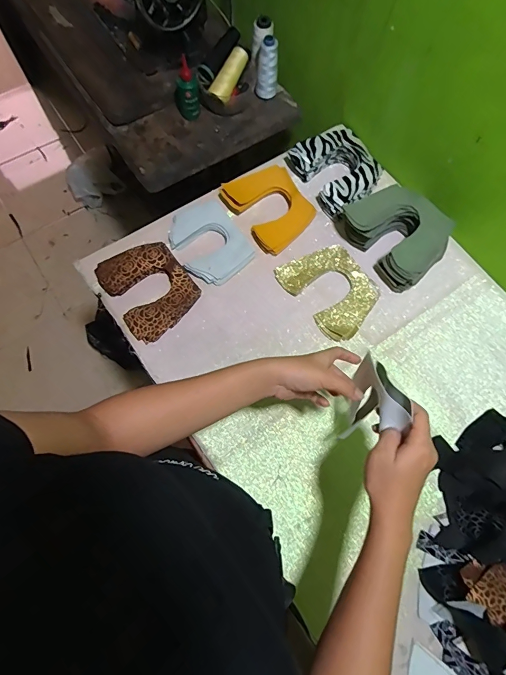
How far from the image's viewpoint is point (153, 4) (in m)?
0.72

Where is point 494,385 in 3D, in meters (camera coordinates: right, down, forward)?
(0.400, 0.080, 0.634)

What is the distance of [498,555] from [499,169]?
0.56 metres

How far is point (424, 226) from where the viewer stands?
65.6cm

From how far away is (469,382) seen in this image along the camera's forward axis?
63.6 cm

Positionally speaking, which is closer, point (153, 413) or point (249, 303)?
point (153, 413)

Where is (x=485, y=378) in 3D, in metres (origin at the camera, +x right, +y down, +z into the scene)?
(0.388, 0.069, 0.640)

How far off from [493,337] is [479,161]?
0.29 meters

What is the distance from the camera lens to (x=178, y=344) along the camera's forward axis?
0.65m

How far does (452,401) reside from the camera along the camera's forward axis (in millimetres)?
623

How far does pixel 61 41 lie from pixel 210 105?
0.40 metres

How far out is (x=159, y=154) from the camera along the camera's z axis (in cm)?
77.8

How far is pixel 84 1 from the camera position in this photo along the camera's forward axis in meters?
0.92

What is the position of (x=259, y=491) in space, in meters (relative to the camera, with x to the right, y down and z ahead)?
(0.009, 0.230, 0.569)

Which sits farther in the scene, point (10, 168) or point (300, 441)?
point (10, 168)

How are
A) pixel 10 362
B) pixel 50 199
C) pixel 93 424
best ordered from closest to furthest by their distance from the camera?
1. pixel 93 424
2. pixel 10 362
3. pixel 50 199

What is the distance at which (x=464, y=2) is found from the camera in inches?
20.47

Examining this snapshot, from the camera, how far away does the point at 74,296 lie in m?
1.49

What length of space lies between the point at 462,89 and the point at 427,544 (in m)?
0.67

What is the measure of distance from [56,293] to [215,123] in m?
1.02

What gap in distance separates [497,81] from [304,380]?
50.1 cm

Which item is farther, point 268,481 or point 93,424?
point 268,481

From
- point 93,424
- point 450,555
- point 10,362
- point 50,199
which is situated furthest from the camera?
point 50,199
